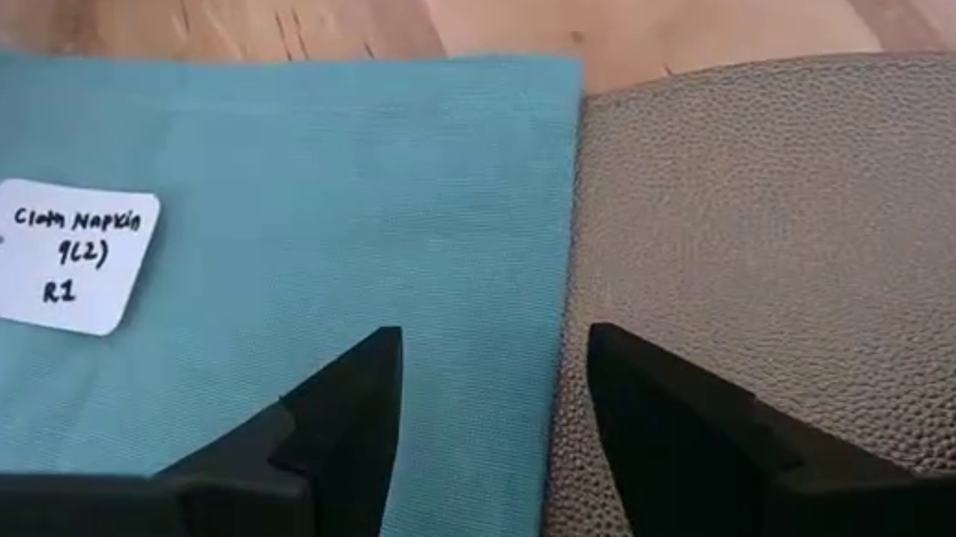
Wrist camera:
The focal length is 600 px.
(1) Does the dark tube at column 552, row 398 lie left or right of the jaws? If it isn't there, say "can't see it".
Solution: can't see it
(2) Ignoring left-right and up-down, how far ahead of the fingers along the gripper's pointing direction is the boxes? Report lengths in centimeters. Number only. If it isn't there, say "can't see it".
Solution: can't see it
